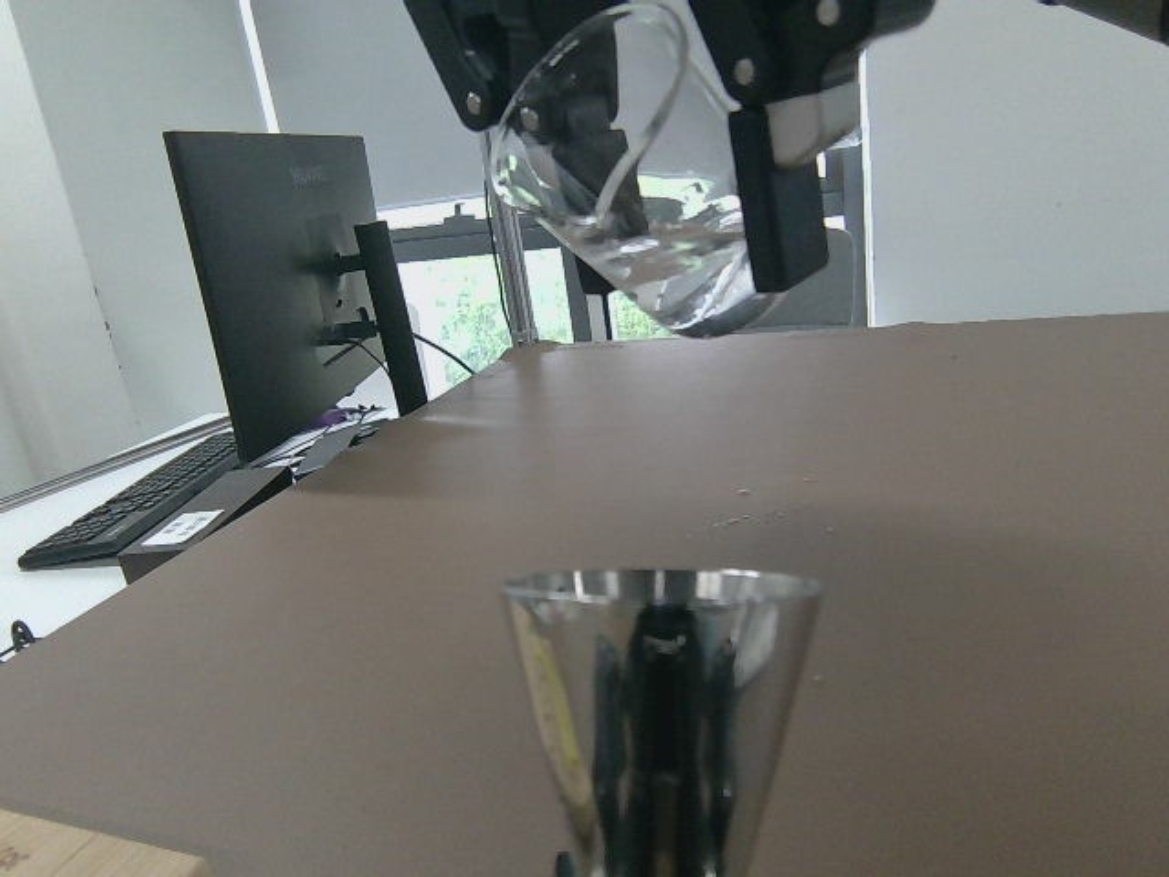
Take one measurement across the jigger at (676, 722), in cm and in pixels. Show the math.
Actual size ≈ 4.0 cm
Edge pixels: (537, 722), (788, 722)
Size in the image = 788 - 537 = 251 px
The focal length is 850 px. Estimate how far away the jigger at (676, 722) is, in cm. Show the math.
Distance = focal length · actual size / size in the image = 850 · 4.0 / 251 = 13.5 cm
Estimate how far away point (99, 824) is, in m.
0.415
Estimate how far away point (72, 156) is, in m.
2.021
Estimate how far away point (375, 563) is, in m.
0.661
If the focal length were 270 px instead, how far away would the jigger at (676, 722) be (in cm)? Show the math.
Distance = focal length · actual size / size in the image = 270 · 4.0 / 251 = 4.3 cm
